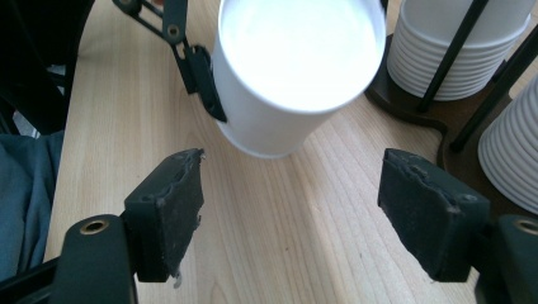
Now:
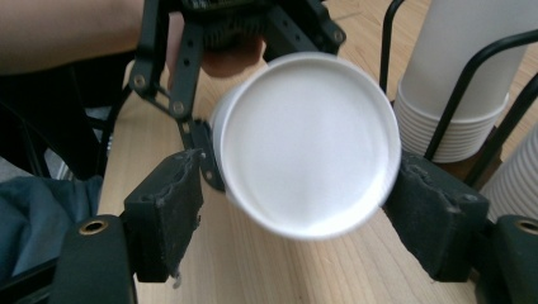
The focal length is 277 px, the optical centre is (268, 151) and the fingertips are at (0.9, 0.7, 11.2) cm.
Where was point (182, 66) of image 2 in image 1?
out of view
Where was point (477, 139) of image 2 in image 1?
[490, 70]
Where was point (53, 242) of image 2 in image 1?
[8, 200]
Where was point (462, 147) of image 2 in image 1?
[471, 80]
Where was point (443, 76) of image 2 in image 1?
out of view
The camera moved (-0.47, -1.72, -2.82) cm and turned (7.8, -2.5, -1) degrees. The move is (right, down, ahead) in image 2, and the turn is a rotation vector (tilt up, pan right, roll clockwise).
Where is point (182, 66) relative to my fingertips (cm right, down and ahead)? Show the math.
Same point in image 1: out of view, so can't triangulate
Estimated depth ≈ 13.6 cm
Right of the camera = (x - centre x) * depth / focal length = (182 - 268) * 13.6 / 277 = -4.2 cm
Down from the camera = (y - centre y) * depth / focal length = (66 - 151) * 13.6 / 277 = -4.2 cm
From the fingertips = (right, down, depth) - fingertips = (-4.2, -4.2, 13.6) - (0.9, 0.7, 11.2) = (-5.1, -4.9, 2.4) cm
Would closing now pinch that exact spot? no
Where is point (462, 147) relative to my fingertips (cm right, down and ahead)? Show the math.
Same point in image 1: (471, 80)
Lens distortion: small
Without the rotation = (471, 80) rotated by (-7.8, 2.5, 1) degrees = (486, 121)
Parallax in y = 121 - 147 = -26 px
Pixels from centre = 121 - 151 = -30 px
Depth = (focal length * move down - pixels from centre * move ahead) / parallax = (277 * (-1.72) - (-30) * (-2.82)) / (-26) = (-476.44 - 84.6) / (-26) = -561.04 / (-26) = 21.6 cm
Right of the camera ≈ 15.3 cm
Down from the camera ≈ -0.3 cm
From the fingertips = (right, down, depth) - fingertips = (15.3, -0.3, 21.6) - (0.9, 0.7, 11.2) = (14.4, -1.0, 10.4) cm
Would closing now pinch that exact spot? no
